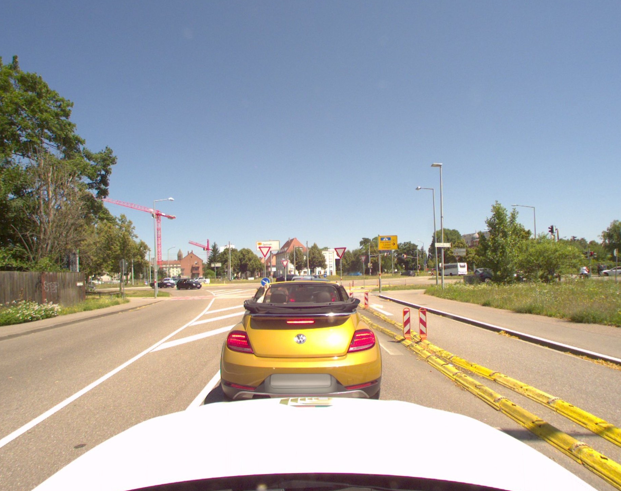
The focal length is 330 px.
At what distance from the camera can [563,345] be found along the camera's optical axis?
6.34 meters

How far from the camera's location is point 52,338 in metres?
9.14

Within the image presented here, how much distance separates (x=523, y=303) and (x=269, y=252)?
14.2 metres

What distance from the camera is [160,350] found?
679cm

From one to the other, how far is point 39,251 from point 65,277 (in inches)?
193

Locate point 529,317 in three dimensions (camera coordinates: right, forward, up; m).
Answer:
(6.43, 9.73, -2.11)

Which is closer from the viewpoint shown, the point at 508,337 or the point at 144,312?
the point at 508,337

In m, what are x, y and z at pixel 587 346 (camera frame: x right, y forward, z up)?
(5.18, 6.17, -1.87)

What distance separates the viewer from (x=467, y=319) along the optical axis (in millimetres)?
10076

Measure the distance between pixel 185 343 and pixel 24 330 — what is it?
7139 millimetres

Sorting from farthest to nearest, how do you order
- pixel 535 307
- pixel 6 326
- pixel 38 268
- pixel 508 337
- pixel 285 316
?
pixel 38 268, pixel 6 326, pixel 535 307, pixel 508 337, pixel 285 316

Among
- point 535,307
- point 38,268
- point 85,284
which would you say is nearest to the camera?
point 535,307

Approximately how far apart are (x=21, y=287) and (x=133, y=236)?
24756mm

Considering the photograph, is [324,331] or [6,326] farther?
[6,326]

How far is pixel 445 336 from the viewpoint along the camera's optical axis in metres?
7.83

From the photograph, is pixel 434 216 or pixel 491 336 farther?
pixel 434 216

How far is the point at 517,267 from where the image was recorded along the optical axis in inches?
935

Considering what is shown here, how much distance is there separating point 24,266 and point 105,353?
12555 mm

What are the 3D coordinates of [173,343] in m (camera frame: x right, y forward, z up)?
(-3.27, 7.60, -2.30)

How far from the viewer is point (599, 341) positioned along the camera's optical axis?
6.45 m

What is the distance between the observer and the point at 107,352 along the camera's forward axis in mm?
6881

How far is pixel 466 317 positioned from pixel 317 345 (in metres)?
8.59

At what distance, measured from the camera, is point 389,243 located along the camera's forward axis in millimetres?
25916
